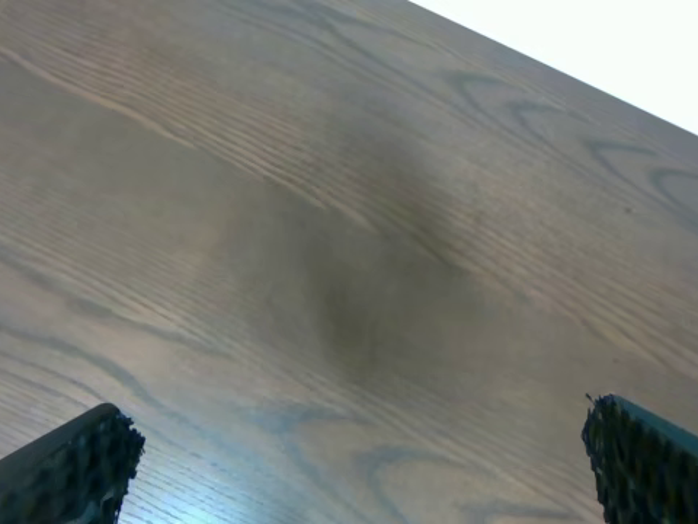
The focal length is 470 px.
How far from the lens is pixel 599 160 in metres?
0.589

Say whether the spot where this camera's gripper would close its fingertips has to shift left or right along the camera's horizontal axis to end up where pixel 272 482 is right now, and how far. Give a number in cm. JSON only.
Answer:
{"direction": "left", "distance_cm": 6.7}

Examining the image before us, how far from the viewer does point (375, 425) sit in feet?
1.432

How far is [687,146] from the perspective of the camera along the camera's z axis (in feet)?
2.037

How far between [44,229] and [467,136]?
1.542ft

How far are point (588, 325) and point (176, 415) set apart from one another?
0.425 meters

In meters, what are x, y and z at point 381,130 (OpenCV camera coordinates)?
(0.039, -0.156, 0.558)

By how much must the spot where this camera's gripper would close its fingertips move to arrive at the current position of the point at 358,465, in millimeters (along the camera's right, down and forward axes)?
(7, 148, 327)

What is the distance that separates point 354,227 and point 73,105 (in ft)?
1.087

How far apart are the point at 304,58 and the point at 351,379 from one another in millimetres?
389

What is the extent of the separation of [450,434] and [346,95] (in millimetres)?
398

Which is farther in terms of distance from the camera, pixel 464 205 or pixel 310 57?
pixel 310 57

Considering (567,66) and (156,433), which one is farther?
(567,66)

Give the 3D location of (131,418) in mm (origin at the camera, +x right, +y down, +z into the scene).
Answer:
(-188, 135, 410)

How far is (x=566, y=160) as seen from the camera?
0.582 m

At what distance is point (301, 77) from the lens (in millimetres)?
569

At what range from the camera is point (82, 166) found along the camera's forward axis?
1.601 feet

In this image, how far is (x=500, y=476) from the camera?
43.6 centimetres

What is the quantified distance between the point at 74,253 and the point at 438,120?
42.5 cm

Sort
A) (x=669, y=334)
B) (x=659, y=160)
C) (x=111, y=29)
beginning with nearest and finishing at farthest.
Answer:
1. (x=669, y=334)
2. (x=111, y=29)
3. (x=659, y=160)

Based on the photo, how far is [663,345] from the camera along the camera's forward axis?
0.509 meters

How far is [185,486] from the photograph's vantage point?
398mm

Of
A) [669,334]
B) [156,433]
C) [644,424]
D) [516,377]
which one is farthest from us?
[669,334]

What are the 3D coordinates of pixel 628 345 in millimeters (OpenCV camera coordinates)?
(304, 91, 503)

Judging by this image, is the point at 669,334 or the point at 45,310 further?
the point at 669,334

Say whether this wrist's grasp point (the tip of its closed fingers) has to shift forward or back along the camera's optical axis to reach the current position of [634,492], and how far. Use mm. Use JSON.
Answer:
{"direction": "back", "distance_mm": 18}

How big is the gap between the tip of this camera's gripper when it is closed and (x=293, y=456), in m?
0.354
